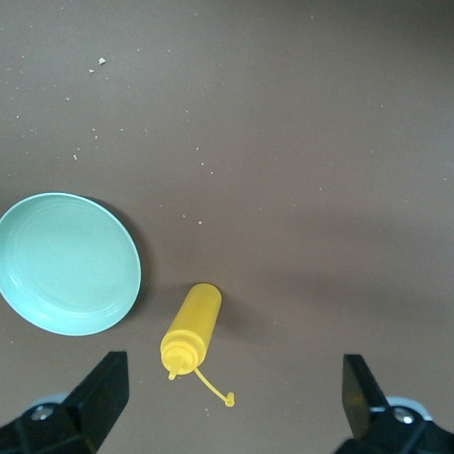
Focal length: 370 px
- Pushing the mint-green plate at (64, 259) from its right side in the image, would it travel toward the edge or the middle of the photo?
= the edge
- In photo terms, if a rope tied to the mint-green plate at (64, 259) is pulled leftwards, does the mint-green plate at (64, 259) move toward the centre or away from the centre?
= away from the centre
